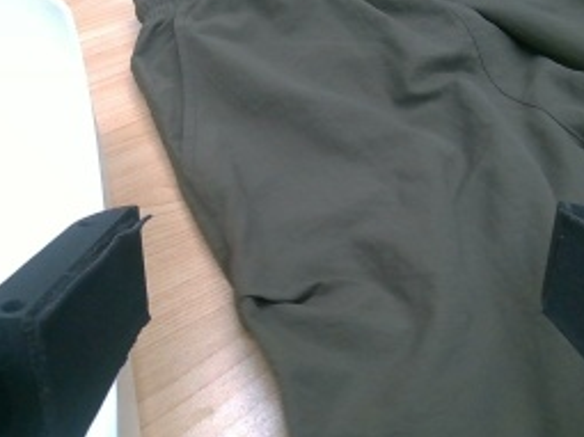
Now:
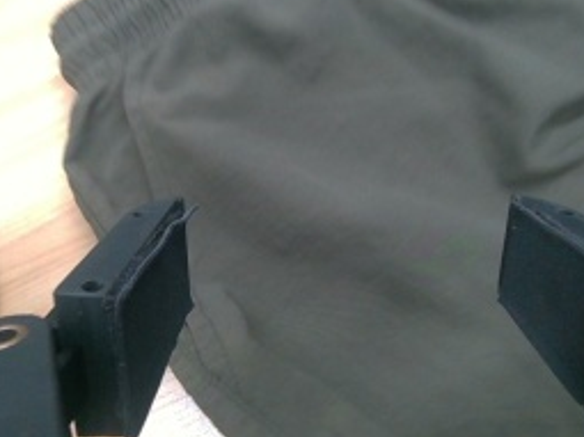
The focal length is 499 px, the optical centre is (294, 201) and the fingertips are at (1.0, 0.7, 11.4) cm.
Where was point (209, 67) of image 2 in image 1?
[228, 13]
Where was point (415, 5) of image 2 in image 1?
out of view
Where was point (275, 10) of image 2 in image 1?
out of view
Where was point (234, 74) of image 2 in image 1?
[243, 18]
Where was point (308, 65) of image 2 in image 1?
[287, 22]
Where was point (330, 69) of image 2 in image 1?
[300, 27]
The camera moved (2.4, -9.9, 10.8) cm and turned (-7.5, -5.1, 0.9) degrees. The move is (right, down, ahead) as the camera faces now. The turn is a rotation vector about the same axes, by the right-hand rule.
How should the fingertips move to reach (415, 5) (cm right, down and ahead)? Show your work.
Same point in image 1: out of view, so can't triangulate
Depth ≈ 22.8 cm
Right of the camera = (x - centre x) · depth / focal length = (415 - 294) · 22.8 / 499 = 5.5 cm
Down from the camera = (y - centre y) · depth / focal length = (5 - 201) · 22.8 / 499 = -9.0 cm
From the fingertips = (right, down, depth) - fingertips = (5.5, -9.0, 22.8) - (1.0, 0.7, 11.4) = (4.5, -9.7, 11.4) cm
Between the fingers? no
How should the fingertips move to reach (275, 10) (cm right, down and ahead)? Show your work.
Same point in image 1: out of view, so can't triangulate
Depth ≈ 22.5 cm
Right of the camera = (x - centre x) · depth / focal length = (275 - 294) · 22.5 / 499 = -0.9 cm
Down from the camera = (y - centre y) · depth / focal length = (10 - 201) · 22.5 / 499 = -8.6 cm
From the fingertips = (right, down, depth) - fingertips = (-0.9, -8.6, 22.5) - (1.0, 0.7, 11.4) = (-1.9, -9.3, 11.1) cm
Between the fingers? no
